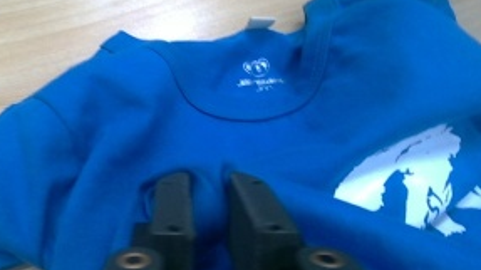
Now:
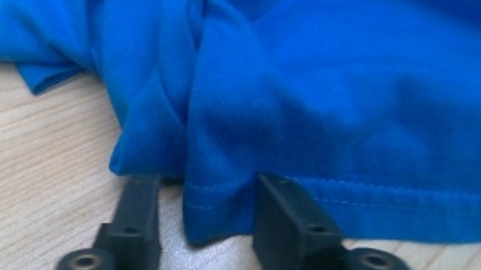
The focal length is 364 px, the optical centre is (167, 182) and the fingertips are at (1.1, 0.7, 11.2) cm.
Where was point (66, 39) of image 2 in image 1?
[19, 239]
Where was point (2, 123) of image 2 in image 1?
out of view
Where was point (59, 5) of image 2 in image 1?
[20, 201]
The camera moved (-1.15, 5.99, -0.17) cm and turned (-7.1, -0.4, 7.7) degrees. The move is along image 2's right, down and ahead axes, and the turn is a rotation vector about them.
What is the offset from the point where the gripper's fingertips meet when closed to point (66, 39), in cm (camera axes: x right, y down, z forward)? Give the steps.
In image 1: (19, 239)
Lens distortion: small
Corrected for the turn = (19, 239) rotated by (7.1, 0.4, -7.7) degrees = (30, 212)
Shift in y = 212 - 39 = 173 px
Pixels from centre = 212 - 182 = 30 px
Depth = (focal length * move down - pixels from centre * move ahead) / shift = (364 * 5.99 - 30 * (-0.17)) / 173 = (2180.36 - (-5.1)) / 173 = 2185.46 / 173 = 12.6 cm
Right of the camera = (x - centre x) * depth / focal length = (66 - 167) * 12.6 / 364 = -3.5 cm
Down from the camera = (y - centre y) * depth / focal length = (39 - 182) * 12.6 / 364 = -5.0 cm
Offset = (right, down, depth) - fingertips = (-3.5, -5.0, 12.6) - (1.1, 0.7, 11.2) = (-4.6, -5.7, 1.4) cm
Would the fingertips close on that exact spot? no
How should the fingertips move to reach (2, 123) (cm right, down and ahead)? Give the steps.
In image 1: out of view, so can't triangulate
Depth by eye ≈ 12.9 cm
Right of the camera = (x - centre x) * depth / focal length = (2 - 167) * 12.9 / 364 = -5.8 cm
Down from the camera = (y - centre y) * depth / focal length = (123 - 182) * 12.9 / 364 = -2.1 cm
Offset = (right, down, depth) - fingertips = (-5.8, -2.1, 12.9) - (1.1, 0.7, 11.2) = (-6.9, -2.8, 1.7) cm
Would the fingertips close on that exact spot? no
